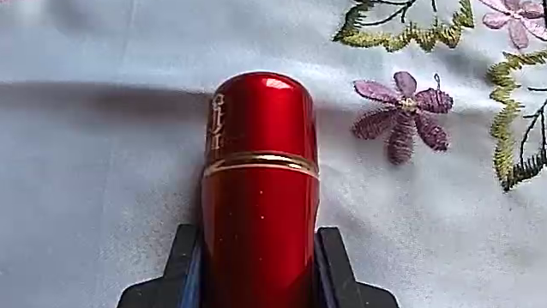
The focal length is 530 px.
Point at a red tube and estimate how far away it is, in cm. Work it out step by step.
Location: (260, 236)
Endpoints: (202, 235), (313, 235)
Size in pixels = 313 - 202 = 111 px
Physical size: about 2.3 cm
Depth = focal length * physical size / size in pixels = 530 * 2.3 / 111 = 11.0 cm
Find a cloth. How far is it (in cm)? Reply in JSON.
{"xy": [88, 193], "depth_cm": 12.6}
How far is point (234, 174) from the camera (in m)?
0.11
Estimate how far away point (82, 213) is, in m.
0.12
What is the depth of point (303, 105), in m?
0.12
